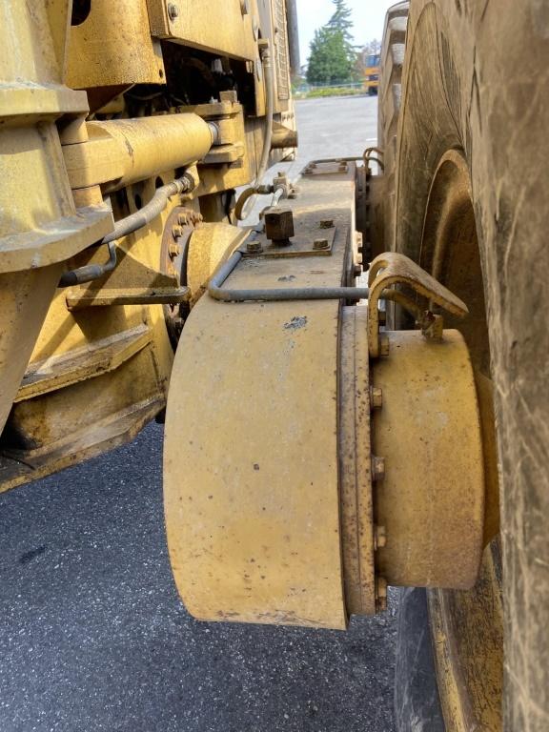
Q1. Which is the more distant of the hydraulic hose located at (267, 138) and the steel bracket located at (418, 283)?
A1. The hydraulic hose is farther.

Q2. Estimate the real-world distance between the metal rod located at (276, 291) and the hydraulic hose located at (267, 138). In m, please.
A2. It comes to 2.11 m.

Q3. What's the camera's distance to pixel (516, 190)? In m, please.
A3. 1.50 m or so.

